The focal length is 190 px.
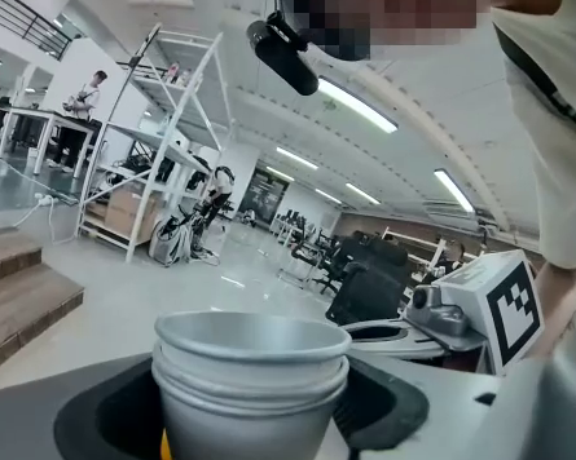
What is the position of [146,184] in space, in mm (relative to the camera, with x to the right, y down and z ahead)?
(-1003, -372, 1187)

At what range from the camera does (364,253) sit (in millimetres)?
1678

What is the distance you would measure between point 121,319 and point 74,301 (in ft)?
0.840

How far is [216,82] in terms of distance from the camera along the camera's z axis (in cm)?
165.8

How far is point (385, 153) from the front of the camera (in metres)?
3.852

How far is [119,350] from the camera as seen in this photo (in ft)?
1.753

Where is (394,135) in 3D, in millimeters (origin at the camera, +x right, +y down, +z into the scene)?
(1832, -1625, 3155)

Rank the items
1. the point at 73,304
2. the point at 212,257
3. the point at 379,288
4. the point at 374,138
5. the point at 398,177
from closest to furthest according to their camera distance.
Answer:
1. the point at 73,304
2. the point at 379,288
3. the point at 212,257
4. the point at 374,138
5. the point at 398,177

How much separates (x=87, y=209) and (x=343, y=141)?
4.419 m

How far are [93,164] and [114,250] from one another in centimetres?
74.0

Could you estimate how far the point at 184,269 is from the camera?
1592 mm

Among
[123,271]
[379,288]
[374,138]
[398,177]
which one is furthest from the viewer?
[398,177]

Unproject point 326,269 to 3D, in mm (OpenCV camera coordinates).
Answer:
(639, 627, 3155)

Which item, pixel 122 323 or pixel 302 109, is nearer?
pixel 122 323

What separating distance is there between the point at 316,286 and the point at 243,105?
389.0 cm

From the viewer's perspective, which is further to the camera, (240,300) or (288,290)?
(288,290)

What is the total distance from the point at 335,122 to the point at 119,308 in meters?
4.186

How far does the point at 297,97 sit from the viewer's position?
3.248m

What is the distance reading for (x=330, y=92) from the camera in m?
2.258

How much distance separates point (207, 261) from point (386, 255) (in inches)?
70.47

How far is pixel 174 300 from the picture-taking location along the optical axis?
109.3 centimetres

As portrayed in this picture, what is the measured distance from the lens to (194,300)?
4.023ft

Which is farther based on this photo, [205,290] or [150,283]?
[205,290]
